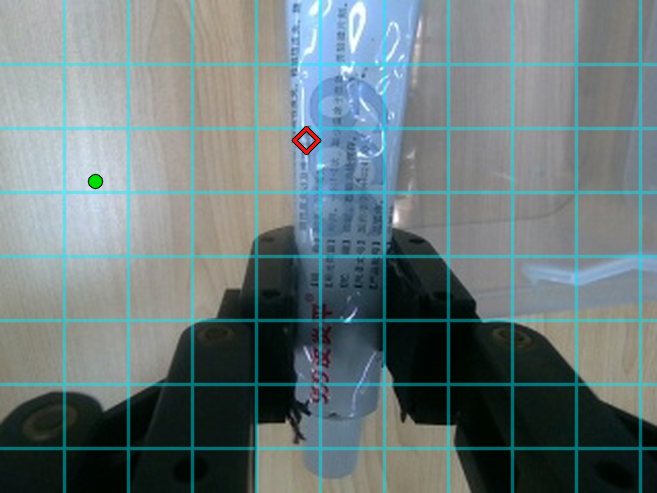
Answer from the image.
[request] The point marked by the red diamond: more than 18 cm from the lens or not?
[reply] No.
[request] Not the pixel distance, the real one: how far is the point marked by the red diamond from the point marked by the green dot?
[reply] About 17.4 cm.
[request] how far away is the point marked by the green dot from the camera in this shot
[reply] About 21.5 cm.
